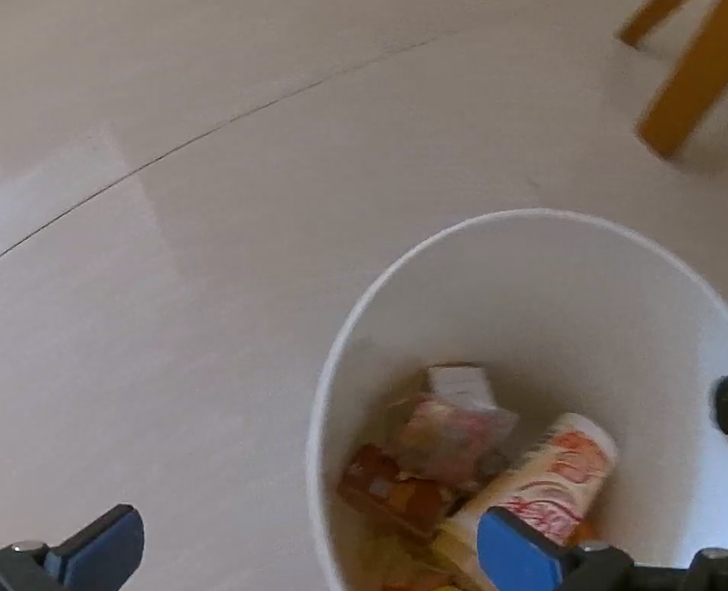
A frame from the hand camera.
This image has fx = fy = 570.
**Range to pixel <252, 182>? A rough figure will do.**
Pixel <252, 182> appears at a camera distance of 59 cm.

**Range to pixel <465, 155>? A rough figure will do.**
Pixel <465, 155> appears at a camera distance of 63 cm.

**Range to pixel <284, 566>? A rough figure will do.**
Pixel <284, 566> appears at a camera distance of 43 cm.

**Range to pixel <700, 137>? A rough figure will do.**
Pixel <700, 137> appears at a camera distance of 73 cm.

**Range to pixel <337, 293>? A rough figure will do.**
Pixel <337, 293> appears at a camera distance of 54 cm.

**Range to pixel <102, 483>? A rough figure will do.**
Pixel <102, 483> appears at a camera distance of 45 cm.

